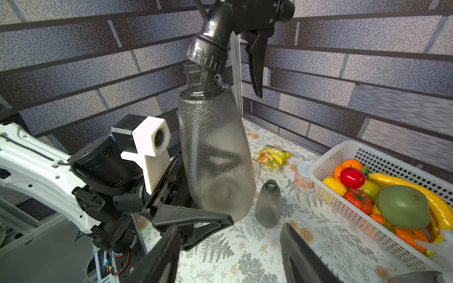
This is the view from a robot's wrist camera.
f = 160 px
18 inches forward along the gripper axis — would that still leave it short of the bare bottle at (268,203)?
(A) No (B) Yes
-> (A)
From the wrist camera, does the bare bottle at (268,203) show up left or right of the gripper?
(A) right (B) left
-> (A)
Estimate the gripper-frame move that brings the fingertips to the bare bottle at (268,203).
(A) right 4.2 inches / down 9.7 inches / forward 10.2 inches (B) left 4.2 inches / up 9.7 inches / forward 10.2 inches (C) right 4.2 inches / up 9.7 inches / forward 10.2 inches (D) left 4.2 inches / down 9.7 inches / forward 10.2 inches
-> (A)
